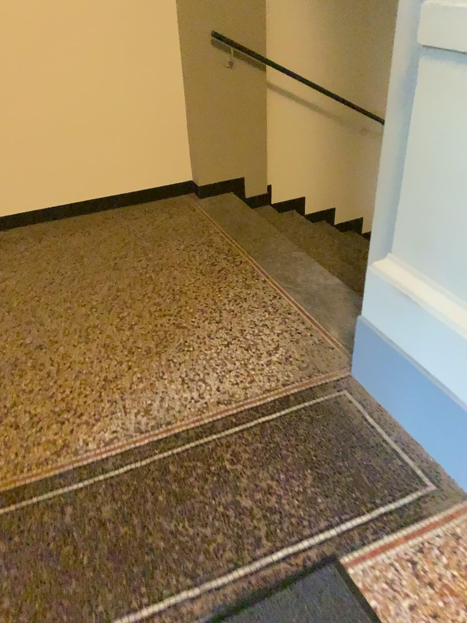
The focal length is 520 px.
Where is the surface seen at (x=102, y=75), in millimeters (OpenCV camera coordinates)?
(-791, -1391, 3131)

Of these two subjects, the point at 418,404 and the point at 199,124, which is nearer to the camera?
the point at 418,404

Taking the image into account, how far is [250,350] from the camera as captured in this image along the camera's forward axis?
2.23 m

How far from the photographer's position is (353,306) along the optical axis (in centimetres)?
250

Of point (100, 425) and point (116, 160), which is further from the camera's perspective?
point (116, 160)

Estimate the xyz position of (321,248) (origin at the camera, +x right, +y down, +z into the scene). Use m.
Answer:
(0.57, -0.37, 3.34)

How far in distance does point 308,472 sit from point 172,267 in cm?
152

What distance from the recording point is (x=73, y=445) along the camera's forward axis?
1.83 m

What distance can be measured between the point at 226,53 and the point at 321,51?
31.5 inches

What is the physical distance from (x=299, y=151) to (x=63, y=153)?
68.9 inches

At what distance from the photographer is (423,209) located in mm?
1520

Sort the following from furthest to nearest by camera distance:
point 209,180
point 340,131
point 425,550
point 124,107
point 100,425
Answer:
point 340,131 > point 209,180 > point 124,107 > point 100,425 > point 425,550

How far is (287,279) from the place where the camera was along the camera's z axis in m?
2.69

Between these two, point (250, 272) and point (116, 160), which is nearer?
point (250, 272)

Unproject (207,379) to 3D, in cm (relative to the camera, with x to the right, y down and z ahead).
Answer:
(-10, 30, 209)

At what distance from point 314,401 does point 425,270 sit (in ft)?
2.17

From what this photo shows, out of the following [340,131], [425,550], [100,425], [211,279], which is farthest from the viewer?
[340,131]

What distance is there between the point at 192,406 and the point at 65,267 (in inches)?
54.9

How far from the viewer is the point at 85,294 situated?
2688mm

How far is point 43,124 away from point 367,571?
2.93 metres

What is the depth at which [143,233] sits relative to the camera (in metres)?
3.24

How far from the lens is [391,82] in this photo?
1632 mm

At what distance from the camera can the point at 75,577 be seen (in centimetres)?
143
